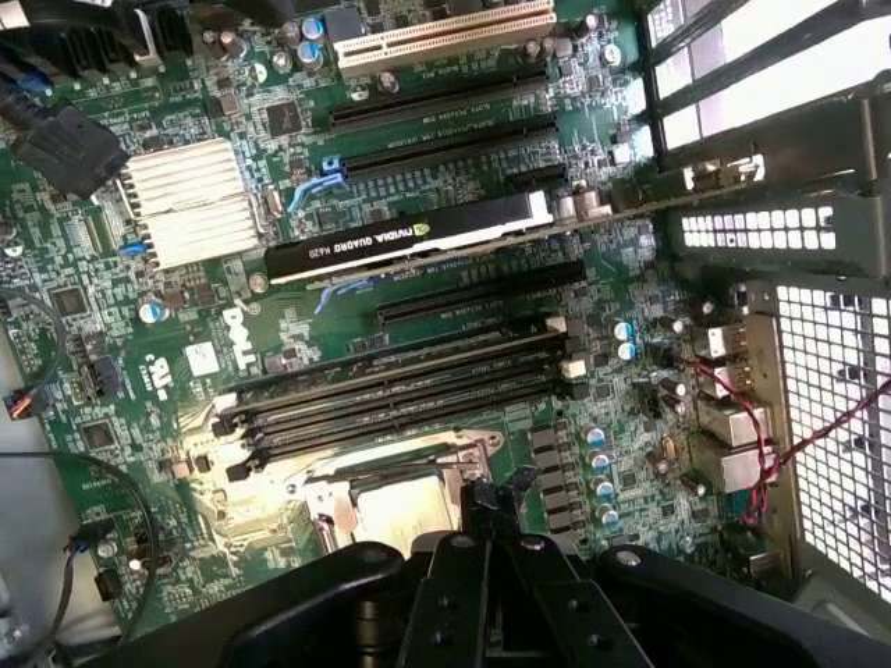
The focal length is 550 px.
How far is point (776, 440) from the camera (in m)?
0.229
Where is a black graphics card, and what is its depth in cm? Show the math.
Position in the image: (405, 241)
Edge pixels: (266, 264), (549, 208)
Span in pixels = √((549 - 266)² + (264 - 208)²) = 288 px
Physical span ≈ 8.8 cm
Depth = focal length × physical span / span in pixels = 550 × 8.8 / 288 = 16.8 cm
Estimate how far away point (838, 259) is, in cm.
14.9
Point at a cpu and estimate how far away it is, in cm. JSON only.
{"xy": [397, 519], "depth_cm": 24.5}
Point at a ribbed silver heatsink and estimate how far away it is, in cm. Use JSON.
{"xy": [196, 202], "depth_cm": 21.4}
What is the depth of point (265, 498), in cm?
24.8
